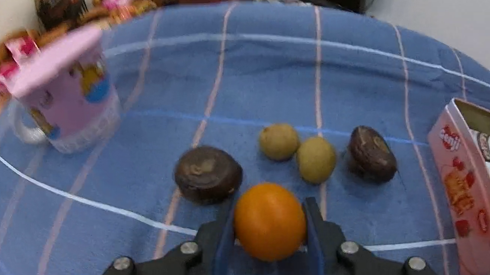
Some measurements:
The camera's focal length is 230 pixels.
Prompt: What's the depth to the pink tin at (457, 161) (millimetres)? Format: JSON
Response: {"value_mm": 132}

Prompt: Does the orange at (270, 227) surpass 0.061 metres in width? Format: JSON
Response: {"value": false}

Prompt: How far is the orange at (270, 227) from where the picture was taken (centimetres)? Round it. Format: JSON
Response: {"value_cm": 10}

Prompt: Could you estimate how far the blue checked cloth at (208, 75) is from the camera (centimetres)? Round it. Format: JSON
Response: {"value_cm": 20}

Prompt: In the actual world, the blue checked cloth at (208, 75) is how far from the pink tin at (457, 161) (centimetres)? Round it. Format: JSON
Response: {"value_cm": 23}

